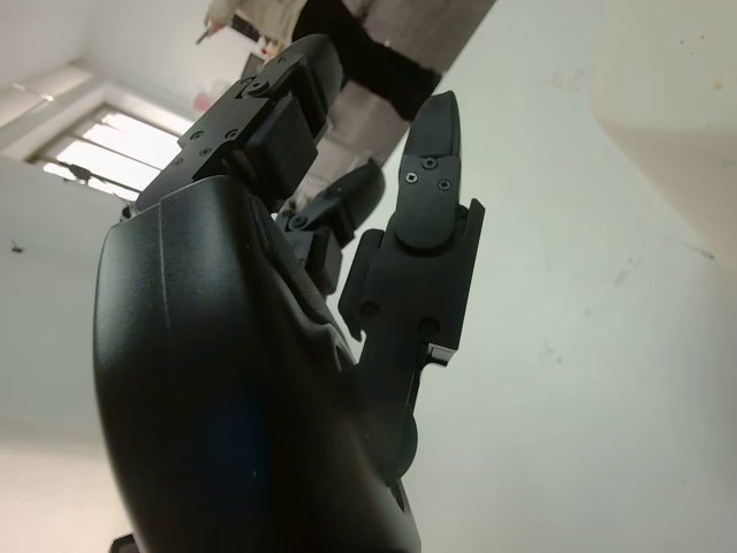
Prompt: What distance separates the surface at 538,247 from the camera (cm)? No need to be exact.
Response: 28 cm

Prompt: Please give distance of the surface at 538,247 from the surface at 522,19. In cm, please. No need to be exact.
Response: 27 cm

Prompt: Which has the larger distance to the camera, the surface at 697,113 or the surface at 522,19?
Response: the surface at 522,19

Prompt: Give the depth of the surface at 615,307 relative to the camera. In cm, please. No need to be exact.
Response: 22 cm

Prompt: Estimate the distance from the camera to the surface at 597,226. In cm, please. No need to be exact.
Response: 25 cm

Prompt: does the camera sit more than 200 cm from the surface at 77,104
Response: yes

